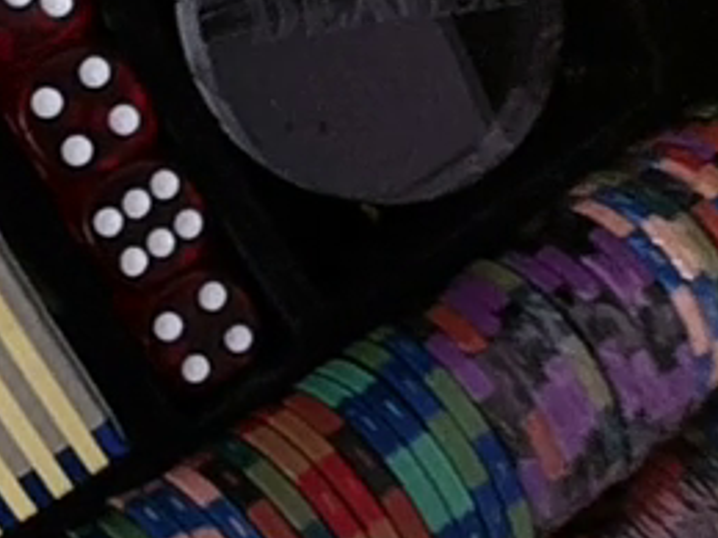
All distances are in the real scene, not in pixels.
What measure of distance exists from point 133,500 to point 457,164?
0.220ft

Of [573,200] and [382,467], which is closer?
[382,467]

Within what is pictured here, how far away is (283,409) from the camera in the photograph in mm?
119

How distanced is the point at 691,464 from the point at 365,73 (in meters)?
0.080

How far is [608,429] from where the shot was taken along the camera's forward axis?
12.1cm

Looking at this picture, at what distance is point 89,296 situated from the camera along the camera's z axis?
11.2 centimetres

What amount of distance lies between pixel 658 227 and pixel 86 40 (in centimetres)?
8.1

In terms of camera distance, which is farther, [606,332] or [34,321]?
[606,332]

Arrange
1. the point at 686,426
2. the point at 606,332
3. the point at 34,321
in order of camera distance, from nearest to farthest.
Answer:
the point at 34,321, the point at 606,332, the point at 686,426

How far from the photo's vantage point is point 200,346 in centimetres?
11.9

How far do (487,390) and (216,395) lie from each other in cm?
3.4

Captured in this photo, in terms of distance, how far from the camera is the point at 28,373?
0.101 m

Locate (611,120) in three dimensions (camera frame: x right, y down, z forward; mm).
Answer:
(40, -23, 143)

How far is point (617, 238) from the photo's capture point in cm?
12.8

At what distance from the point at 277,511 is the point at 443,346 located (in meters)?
0.030

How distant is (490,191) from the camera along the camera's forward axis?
13.7 centimetres

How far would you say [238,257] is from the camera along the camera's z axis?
4.78 inches

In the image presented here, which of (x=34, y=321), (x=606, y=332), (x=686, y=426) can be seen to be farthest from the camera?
(x=686, y=426)

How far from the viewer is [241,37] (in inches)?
4.85

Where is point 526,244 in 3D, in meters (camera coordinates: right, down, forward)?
(0.023, -0.003, 0.131)

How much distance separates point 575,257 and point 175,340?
55mm

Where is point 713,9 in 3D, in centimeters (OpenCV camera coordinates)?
(5.5, -3.9, 13.4)
